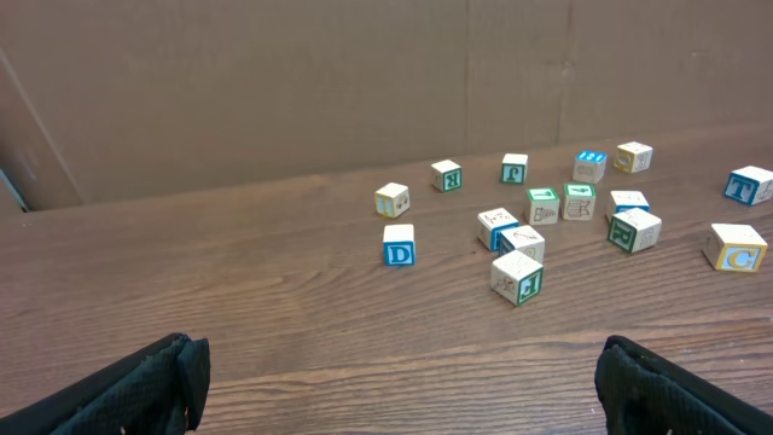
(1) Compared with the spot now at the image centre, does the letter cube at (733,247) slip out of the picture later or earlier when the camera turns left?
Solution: earlier
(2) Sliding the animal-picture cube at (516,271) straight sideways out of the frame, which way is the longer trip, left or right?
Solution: left
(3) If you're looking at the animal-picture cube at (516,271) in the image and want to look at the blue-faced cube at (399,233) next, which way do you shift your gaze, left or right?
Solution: left
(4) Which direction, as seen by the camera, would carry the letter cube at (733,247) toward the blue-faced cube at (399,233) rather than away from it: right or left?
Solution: left
